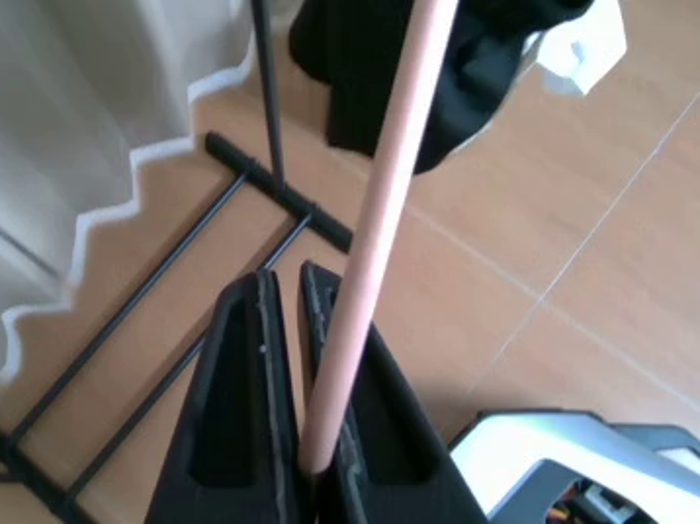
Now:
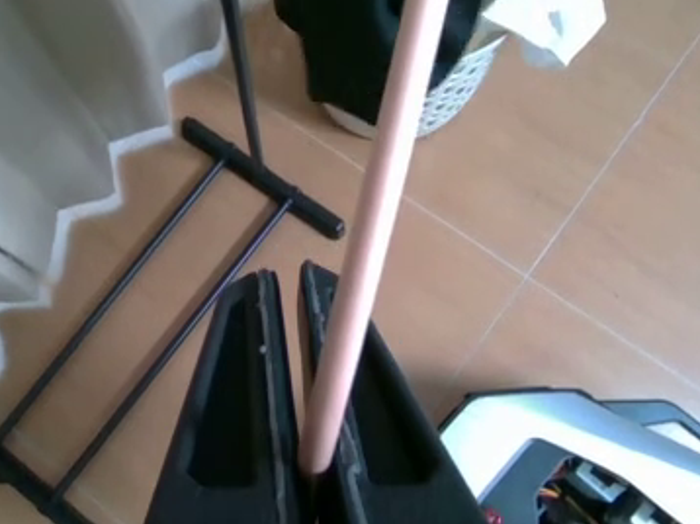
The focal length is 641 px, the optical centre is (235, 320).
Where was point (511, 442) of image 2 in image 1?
[521, 462]
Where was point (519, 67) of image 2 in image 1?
[539, 94]
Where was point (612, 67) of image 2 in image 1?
[631, 97]
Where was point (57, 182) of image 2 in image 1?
[78, 186]
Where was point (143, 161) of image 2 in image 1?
[164, 171]
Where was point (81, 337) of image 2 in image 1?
[98, 342]
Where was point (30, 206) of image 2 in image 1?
[50, 208]
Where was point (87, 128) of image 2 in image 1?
[109, 133]
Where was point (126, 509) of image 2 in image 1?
[135, 512]
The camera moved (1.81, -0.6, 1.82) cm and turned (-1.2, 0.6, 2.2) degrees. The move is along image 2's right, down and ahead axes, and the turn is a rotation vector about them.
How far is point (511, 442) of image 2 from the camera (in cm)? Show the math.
Match in image 1: (521, 462)
Lens distortion: small
Without the rotation = (521, 462) rotated by (1.2, -0.6, -2.2) degrees = (517, 437)
Disparity in x = 517 − 511 = 6 px, too small to triangulate
Depth ≈ 89.7 cm
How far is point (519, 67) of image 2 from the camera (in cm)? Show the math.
Match in image 1: (539, 94)
Lens distortion: small
Without the rotation = (539, 94) rotated by (1.2, -0.6, -2.2) degrees = (524, 68)
Disparity in x = 524 − 519 = 5 px, too small to triangulate
Depth ≈ 129.9 cm
